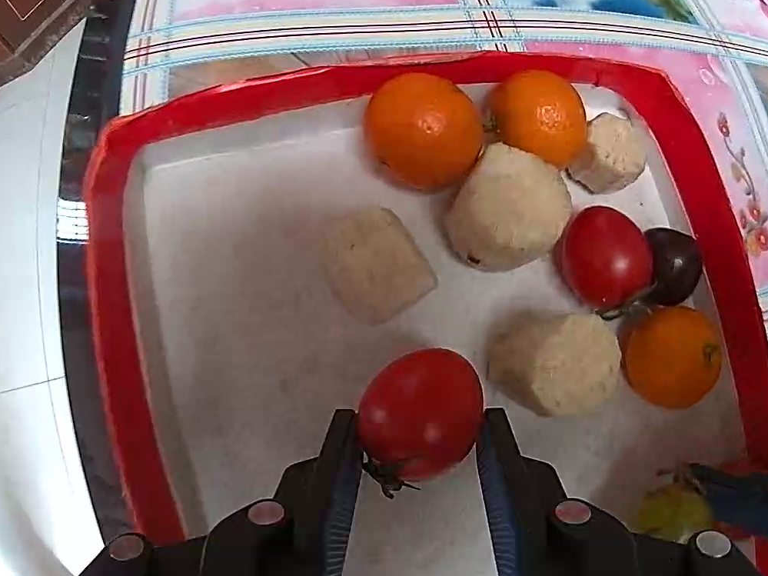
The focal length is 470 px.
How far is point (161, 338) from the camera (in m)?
0.129
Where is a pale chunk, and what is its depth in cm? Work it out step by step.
Pixel: (374, 269)
Opposite edges: (342, 217), (401, 311)
Size in pixels = √((401 - 342)² + (311 - 217)²) = 111 px
True size ≈ 2.9 cm
Distance from the camera = focal length · true size / size in pixels = 470 · 2.9 / 111 = 12.3 cm
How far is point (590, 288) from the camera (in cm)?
13.8
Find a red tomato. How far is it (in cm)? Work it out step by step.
Pixel: (422, 407)
Opposite edges: (366, 452), (478, 377)
Size in pixels = √((478 - 366)² + (452 - 377)²) = 135 px
True size ≈ 3.3 cm
Distance from the camera = focal length · true size / size in pixels = 470 · 3.3 / 135 = 11.5 cm
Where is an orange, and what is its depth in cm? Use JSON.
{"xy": [422, 127], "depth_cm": 12.3}
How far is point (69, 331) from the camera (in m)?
0.130
